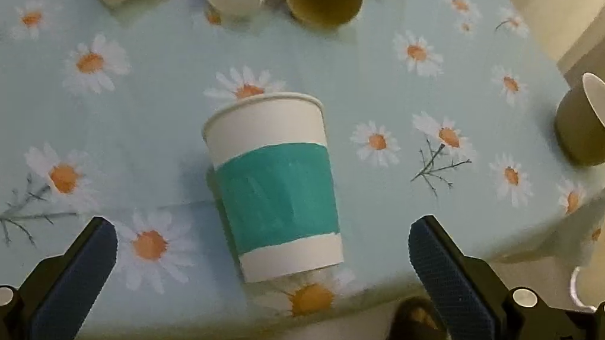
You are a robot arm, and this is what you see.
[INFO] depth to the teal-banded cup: 0.180 m
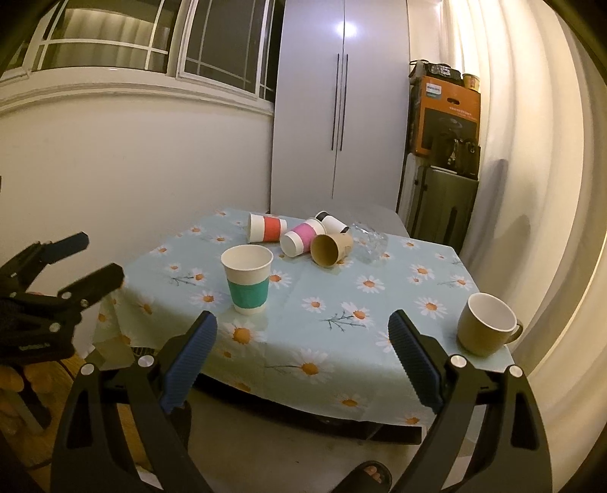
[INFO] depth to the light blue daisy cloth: 0.287 m
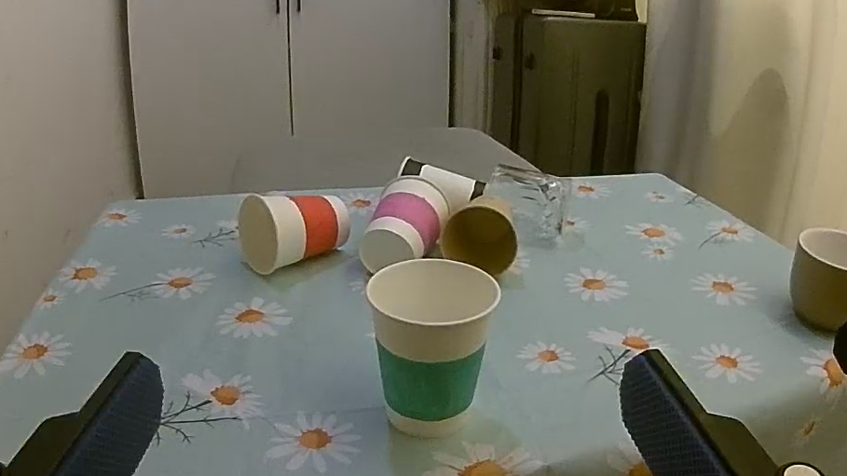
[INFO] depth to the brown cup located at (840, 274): 0.369 m
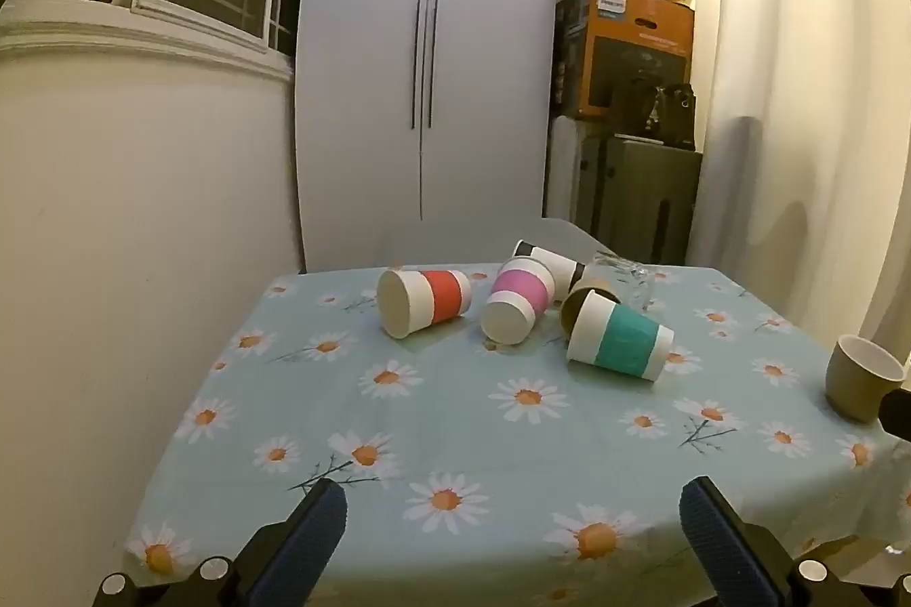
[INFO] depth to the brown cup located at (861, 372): 0.328 m
